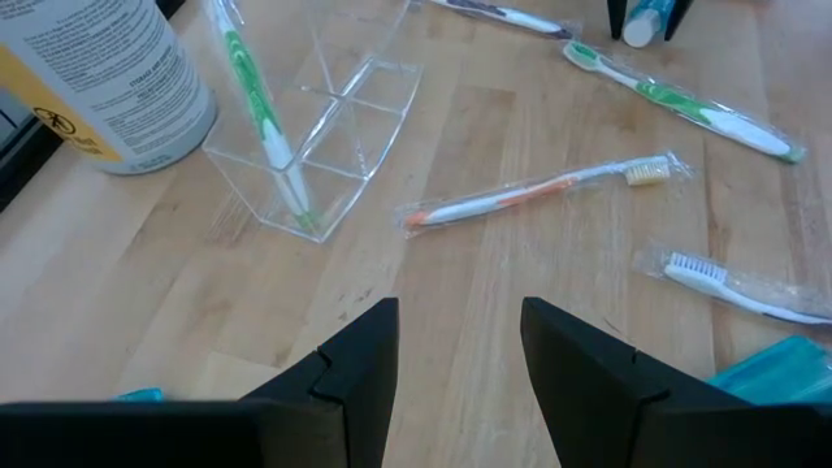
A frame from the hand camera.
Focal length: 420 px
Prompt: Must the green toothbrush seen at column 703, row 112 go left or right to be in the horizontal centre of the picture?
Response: Left

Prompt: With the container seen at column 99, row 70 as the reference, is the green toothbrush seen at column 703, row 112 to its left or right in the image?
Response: Right

